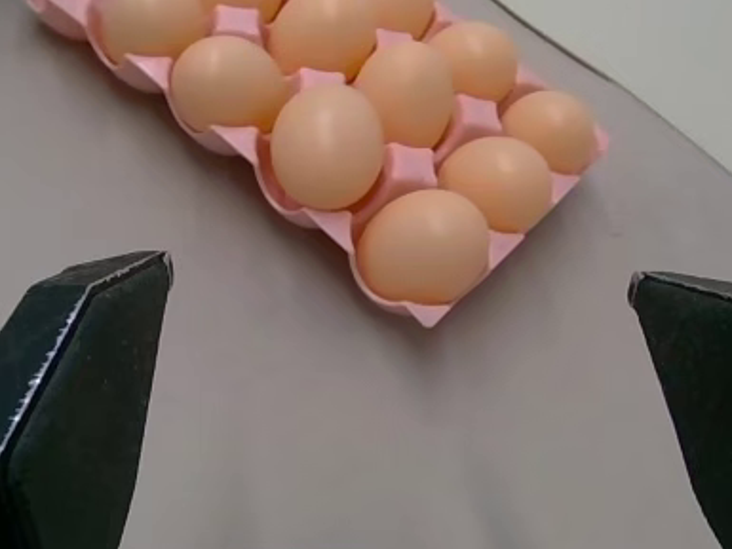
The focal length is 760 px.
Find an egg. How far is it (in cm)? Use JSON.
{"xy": [423, 249], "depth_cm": 24.4}
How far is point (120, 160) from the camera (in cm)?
28.7
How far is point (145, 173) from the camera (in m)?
0.29
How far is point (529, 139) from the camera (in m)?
0.30
